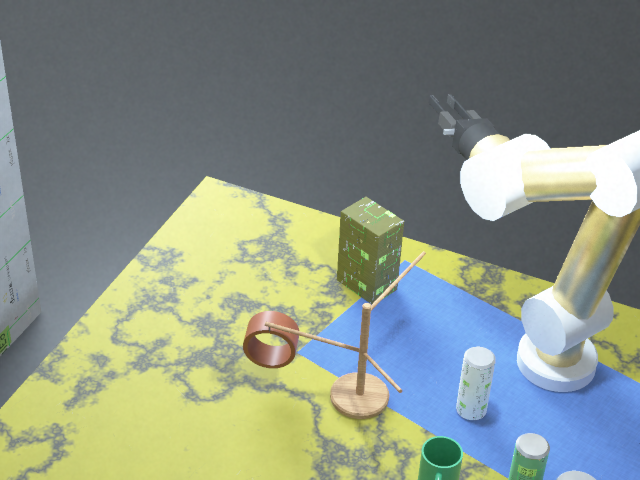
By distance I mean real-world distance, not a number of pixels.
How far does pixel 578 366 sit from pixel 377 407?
1.217 feet

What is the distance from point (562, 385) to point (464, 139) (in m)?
0.473

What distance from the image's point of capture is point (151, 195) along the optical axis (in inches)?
142.12

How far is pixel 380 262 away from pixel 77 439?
2.077 feet

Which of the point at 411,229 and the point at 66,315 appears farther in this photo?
the point at 411,229

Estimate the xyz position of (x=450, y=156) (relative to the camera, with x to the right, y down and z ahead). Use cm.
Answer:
(40.5, -25.9, 381.2)

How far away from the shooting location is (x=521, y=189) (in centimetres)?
194.3

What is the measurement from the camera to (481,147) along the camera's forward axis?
2.015 m

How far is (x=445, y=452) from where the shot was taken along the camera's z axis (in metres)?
2.003

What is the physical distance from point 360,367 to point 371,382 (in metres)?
0.079

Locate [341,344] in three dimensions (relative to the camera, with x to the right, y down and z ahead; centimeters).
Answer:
(3.6, 17.6, 207.4)

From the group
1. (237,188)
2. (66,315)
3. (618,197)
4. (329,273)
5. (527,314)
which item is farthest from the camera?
(66,315)

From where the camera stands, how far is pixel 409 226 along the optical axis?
354.1 cm

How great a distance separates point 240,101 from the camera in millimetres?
4006

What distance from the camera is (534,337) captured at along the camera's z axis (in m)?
2.156

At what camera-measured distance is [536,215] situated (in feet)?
11.813

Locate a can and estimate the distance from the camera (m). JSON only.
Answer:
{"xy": [475, 383], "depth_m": 2.059}

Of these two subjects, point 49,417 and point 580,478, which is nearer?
point 580,478
